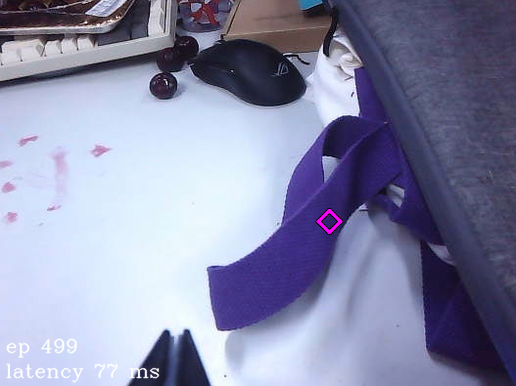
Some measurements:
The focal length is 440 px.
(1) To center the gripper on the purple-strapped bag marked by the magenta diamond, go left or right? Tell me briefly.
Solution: Right.
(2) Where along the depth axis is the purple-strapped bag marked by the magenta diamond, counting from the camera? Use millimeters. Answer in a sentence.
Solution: That's 216 mm.
